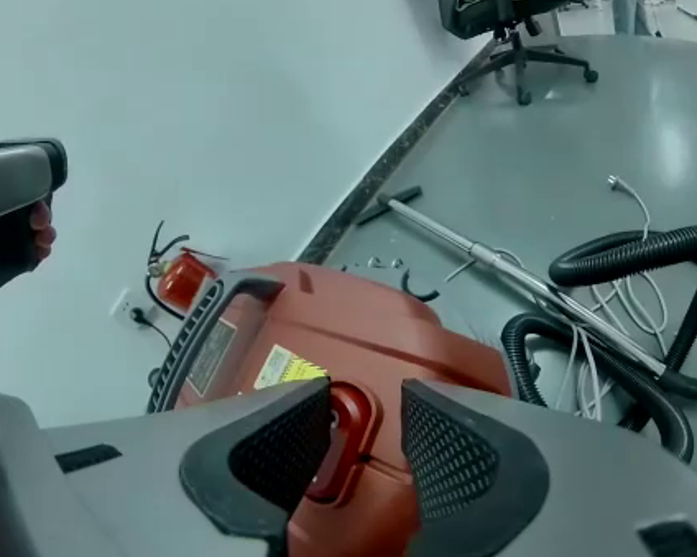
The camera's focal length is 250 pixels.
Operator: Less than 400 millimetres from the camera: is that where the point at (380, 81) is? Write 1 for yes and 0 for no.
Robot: 0
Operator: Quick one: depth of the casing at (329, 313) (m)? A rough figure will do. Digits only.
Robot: 0.16
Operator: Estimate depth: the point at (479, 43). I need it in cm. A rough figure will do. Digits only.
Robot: 112
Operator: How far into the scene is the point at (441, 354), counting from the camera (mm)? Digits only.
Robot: 128
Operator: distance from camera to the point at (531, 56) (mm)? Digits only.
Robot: 730
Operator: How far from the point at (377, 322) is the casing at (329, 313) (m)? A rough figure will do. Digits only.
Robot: 0.03
